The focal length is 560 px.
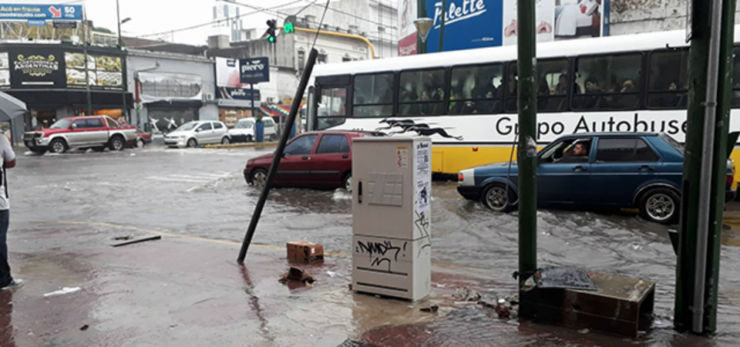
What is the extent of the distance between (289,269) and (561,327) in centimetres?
298

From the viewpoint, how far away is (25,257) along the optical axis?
7.50 metres

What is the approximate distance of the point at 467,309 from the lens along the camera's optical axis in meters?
5.11

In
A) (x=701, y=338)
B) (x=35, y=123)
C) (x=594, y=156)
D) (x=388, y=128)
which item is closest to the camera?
(x=701, y=338)

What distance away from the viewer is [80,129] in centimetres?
2917

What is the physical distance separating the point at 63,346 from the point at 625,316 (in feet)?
14.4

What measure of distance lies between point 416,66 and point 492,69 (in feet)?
7.24

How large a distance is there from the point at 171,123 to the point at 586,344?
145 feet

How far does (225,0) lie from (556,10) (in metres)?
17.0

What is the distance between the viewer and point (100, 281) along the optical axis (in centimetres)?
624

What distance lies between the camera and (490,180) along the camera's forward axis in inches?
434

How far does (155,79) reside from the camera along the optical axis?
43500mm

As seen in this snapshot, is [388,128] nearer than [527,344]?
No

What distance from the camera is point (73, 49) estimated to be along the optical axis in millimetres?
38969

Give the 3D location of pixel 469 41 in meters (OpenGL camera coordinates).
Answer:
(5.28, 7.05, -29.97)

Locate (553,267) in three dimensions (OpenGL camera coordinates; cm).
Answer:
(166, -86, -511)

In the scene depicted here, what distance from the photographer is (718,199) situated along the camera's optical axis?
4133 mm

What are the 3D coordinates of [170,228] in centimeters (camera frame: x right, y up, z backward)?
(-351, -97, -989)

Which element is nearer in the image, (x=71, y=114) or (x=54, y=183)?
(x=54, y=183)

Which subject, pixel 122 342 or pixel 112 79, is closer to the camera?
pixel 122 342

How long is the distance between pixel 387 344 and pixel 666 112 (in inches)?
428

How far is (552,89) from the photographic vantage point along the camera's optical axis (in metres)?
13.8

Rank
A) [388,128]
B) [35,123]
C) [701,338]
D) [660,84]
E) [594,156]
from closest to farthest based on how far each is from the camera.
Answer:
[701,338], [594,156], [660,84], [388,128], [35,123]
